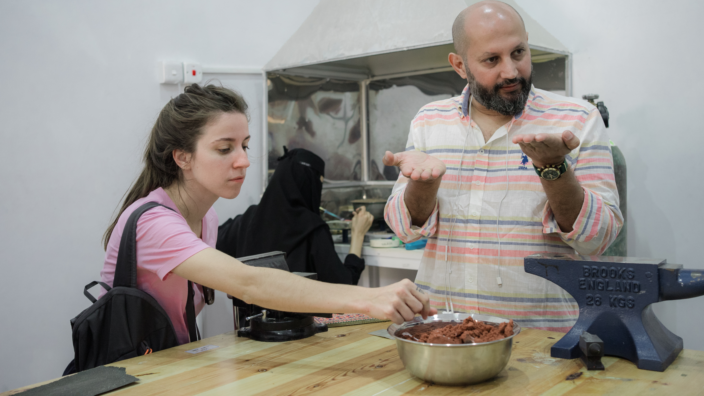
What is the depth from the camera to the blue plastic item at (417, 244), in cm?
284.4
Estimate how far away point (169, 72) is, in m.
3.045
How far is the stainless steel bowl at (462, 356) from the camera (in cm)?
104.0
